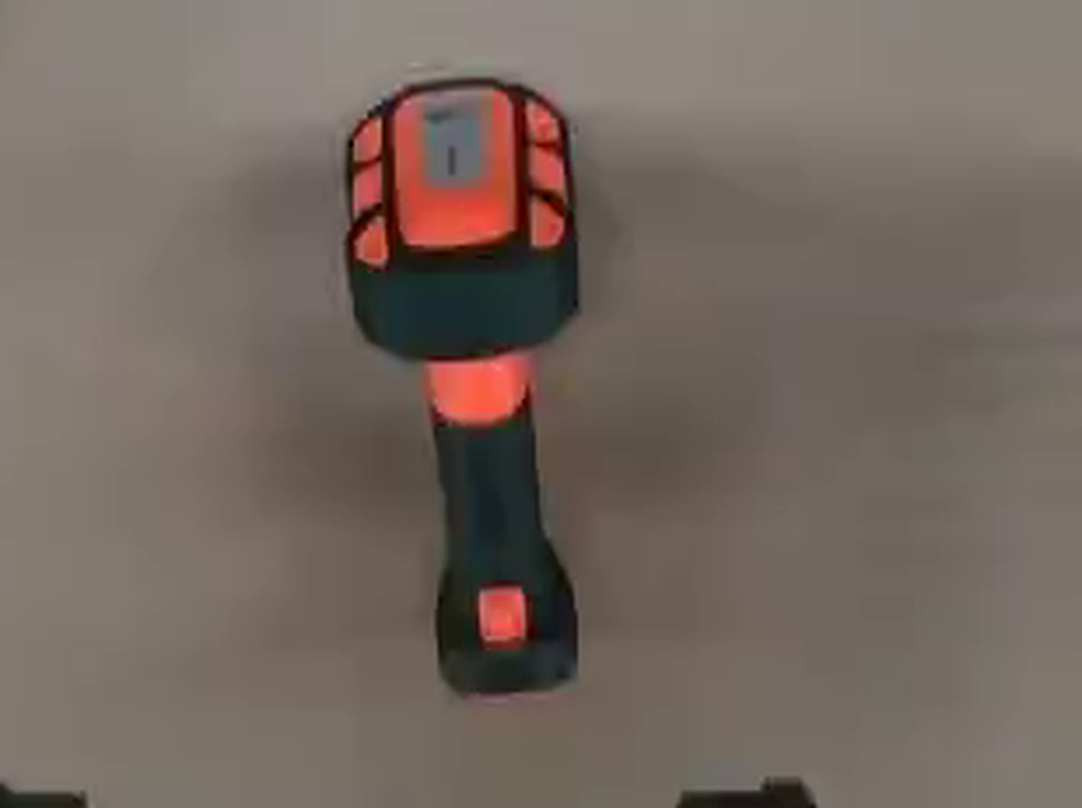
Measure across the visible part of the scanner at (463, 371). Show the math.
True size ≈ 20.1 cm
Edges: (463, 78), (463, 694)
Size in the image = 694 − 78 = 616 px
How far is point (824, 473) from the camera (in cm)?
50.0
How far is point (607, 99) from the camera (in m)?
0.454
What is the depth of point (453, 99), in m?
0.430
